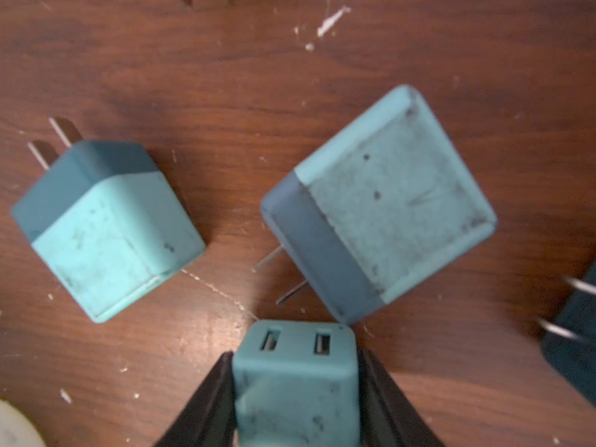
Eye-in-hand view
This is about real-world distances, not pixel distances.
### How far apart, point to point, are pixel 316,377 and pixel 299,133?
Approx. 2.8 in

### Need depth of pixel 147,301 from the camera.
Approx. 4.2 in

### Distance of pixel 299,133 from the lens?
Approx. 3.3 in

